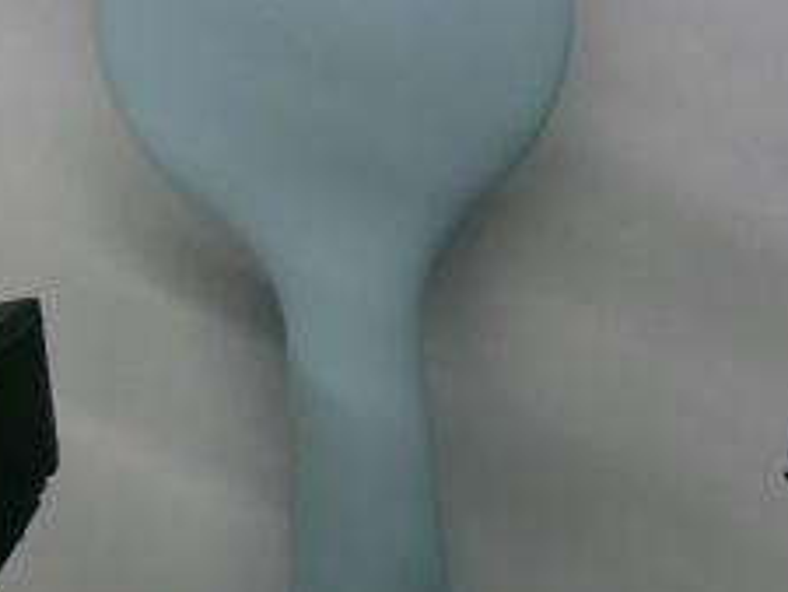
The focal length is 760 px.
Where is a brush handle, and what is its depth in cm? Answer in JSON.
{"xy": [372, 586], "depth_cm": 10.6}
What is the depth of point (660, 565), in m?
0.14
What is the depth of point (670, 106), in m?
0.14
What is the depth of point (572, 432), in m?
0.14
